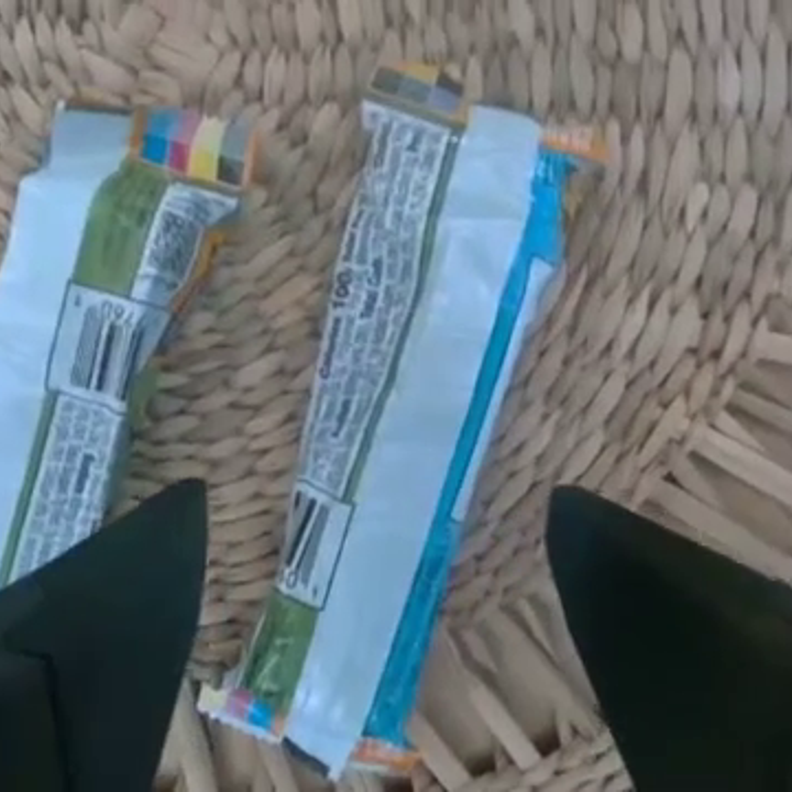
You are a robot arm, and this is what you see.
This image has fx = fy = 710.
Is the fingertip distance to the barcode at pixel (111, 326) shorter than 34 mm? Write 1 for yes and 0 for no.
0
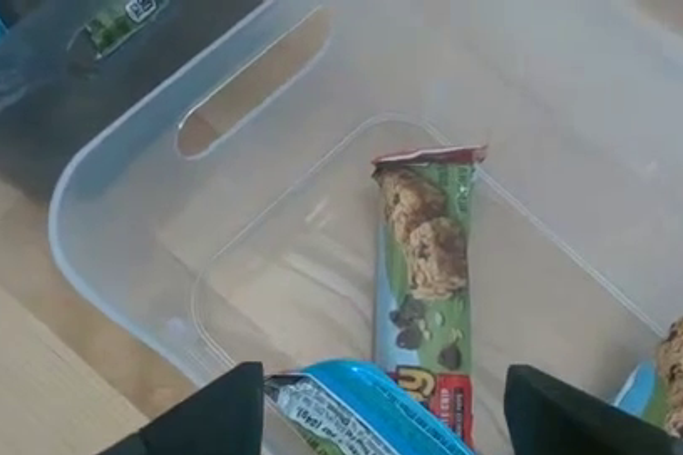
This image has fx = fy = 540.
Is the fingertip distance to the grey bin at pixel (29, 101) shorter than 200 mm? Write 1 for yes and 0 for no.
1
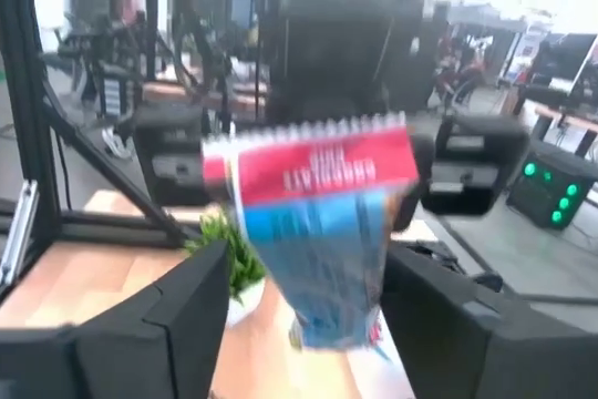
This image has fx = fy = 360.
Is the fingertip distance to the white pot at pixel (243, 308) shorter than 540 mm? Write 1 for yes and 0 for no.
1
